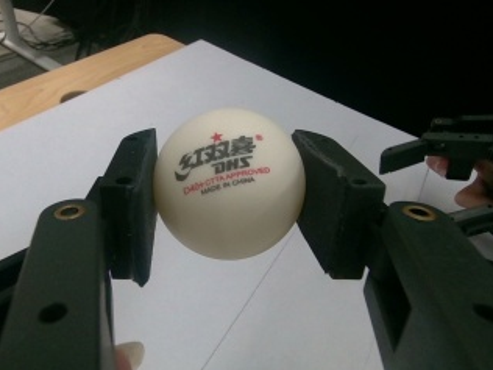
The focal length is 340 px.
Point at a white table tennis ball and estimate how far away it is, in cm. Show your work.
Location: (228, 167)
Opposite edges: (155, 183), (303, 183)
Size in the image = 303 - 155 = 148 px
Actual size ~ 4.2 cm
Depth = focal length * actual size / size in the image = 340 * 4.2 / 148 = 9.6 cm
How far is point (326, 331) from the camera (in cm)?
25.3
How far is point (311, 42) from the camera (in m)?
1.05
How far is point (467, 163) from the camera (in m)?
0.29
